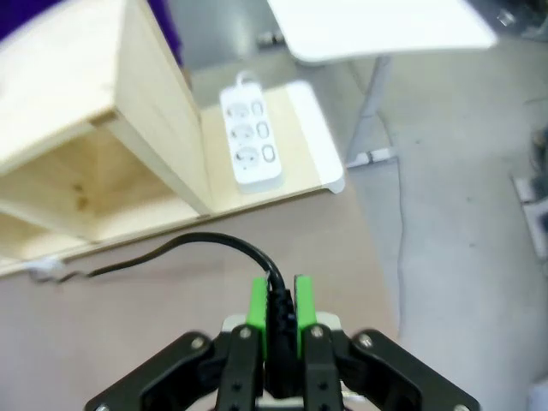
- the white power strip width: 68 mm.
